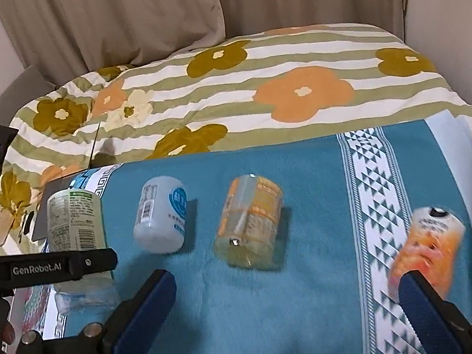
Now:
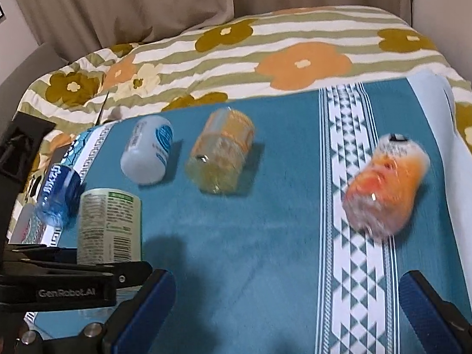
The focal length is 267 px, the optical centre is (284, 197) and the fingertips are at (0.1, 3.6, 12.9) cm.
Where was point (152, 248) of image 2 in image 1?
[183, 322]
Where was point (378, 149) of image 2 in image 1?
[418, 223]
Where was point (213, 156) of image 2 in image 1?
[246, 236]
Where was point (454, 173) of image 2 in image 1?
out of view
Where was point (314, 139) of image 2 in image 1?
[343, 200]
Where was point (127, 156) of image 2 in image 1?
[142, 229]
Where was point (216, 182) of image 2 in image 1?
[248, 258]
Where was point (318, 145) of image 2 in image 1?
[348, 208]
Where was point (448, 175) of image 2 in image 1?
out of view
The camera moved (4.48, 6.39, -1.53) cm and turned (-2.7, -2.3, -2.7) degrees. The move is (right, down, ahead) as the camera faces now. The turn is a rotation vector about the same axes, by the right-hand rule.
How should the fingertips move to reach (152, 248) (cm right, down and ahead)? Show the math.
Match in image 1: (183, 322)
Lens distortion: too large to triangulate
Depth ~ 26.9 cm
Right of the camera ~ -14.9 cm
Down from the camera ~ 5.7 cm
Offset = (right, down, depth) - fingertips = (-14.9, 5.7, 26.9) - (0.1, 3.6, 12.9) = (-15.0, 2.1, 14.0) cm
Between the fingers? no
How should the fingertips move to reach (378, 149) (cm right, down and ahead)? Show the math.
Match in image 1: (418, 223)
Lens distortion: too large to triangulate
Depth ~ 23.1 cm
Right of the camera ~ 8.6 cm
Down from the camera ~ -4.3 cm
Offset = (right, down, depth) - fingertips = (8.6, -4.3, 23.1) - (0.1, 3.6, 12.9) = (8.5, -7.9, 10.2) cm
Between the fingers? no
